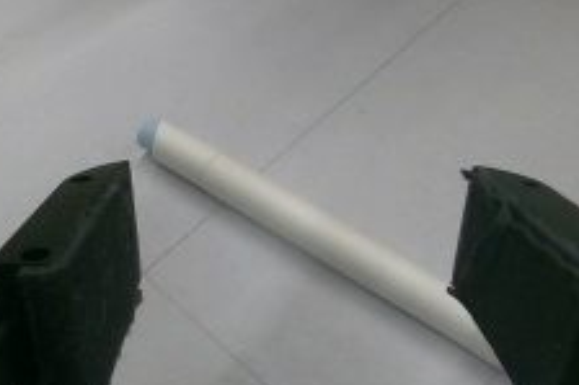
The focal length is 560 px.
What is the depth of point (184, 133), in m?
0.178
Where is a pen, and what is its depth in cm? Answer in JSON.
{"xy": [308, 226], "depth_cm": 16.1}
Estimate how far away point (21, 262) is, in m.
0.078
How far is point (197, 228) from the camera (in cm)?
17.2
